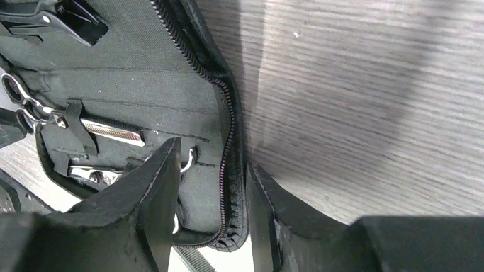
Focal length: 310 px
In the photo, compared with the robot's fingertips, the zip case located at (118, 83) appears higher.
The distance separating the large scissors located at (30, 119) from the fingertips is 18.5 centimetres.
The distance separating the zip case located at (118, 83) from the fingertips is 7.5 centimetres.
